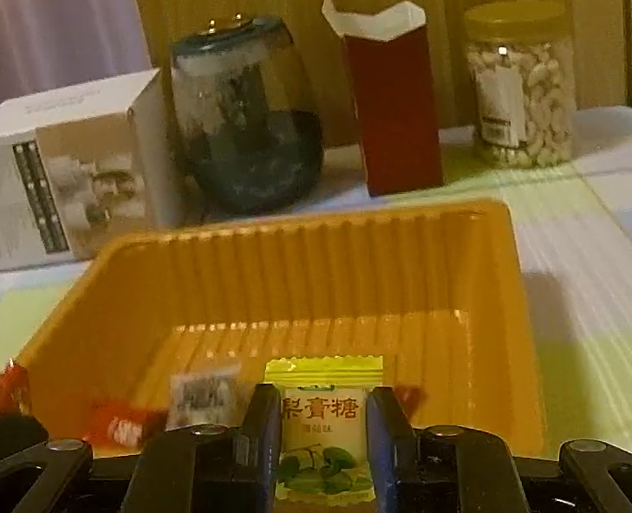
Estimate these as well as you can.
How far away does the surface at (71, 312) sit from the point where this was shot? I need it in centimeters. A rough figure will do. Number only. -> 37
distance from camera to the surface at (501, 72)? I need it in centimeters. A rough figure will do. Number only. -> 52
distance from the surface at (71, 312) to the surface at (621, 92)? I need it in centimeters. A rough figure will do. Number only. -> 59
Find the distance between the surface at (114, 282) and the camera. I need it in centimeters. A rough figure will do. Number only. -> 42
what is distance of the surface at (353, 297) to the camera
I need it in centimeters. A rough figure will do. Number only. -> 41
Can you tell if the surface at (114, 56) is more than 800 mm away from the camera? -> yes
